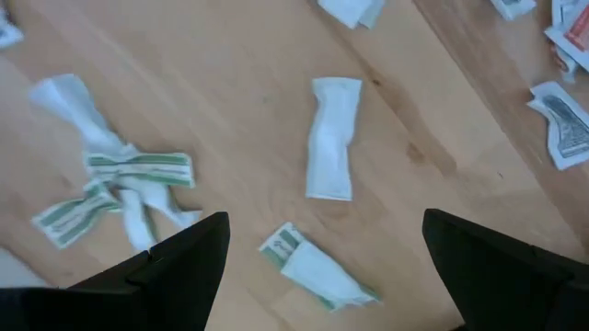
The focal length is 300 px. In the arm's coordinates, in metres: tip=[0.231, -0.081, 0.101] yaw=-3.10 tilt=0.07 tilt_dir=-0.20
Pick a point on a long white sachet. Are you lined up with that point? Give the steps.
Long white sachet: pixel (331, 138)
Going straight down, the gripper lands at: (322, 146)
Gap right in the picture ~ 0.005 m
Gap up in the picture ~ 0.007 m
Picture right, in the arm's axes = (cos(yaw), sin(yaw)) = (cos(-3.10), sin(-3.10)) = (-0.999, -0.042)
Picture up, in the arm's axes = (-sin(yaw), cos(yaw)) = (0.042, -0.999)
Move = gap right * picture right + gap up * picture up = 0.005 * (-0.999, -0.042) + 0.007 * (0.042, -0.999) = (-0.005, -0.007) m
Target = tip + move = (0.231, -0.081) + (-0.005, -0.007) = (0.226, -0.088) m
Length of the move = sqrt((-0.005)**2 + (-0.007)**2) = 0.009 m
Lined up (within 0.02 m)? 0.009 < 0.02, so yes
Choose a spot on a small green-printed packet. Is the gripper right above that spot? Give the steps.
Small green-printed packet: pixel (282, 245)
Going straight down, the gripper lands at: (322, 146)
Gap right in the picture ~ -0.031 m
Gap up in the picture ~ -0.085 m
Picture right, in the arm's axes = (cos(yaw), sin(yaw)) = (cos(-3.10), sin(-3.10)) = (-0.999, -0.042)
Picture up, in the arm's axes = (-sin(yaw), cos(yaw)) = (0.042, -0.999)
Move = gap right * picture right + gap up * picture up = -0.031 * (-0.999, -0.042) + (-0.085) * (0.042, -0.999) = (0.027, 0.086) m
Target = tip + move = (0.231, -0.081) + (0.027, 0.086) = (0.258, 0.005) m
Length of the move = sqrt(0.027**2 + 0.086**2) = 0.090 m
Lined up (within 0.02 m)? 0.090 >= 0.02, so no
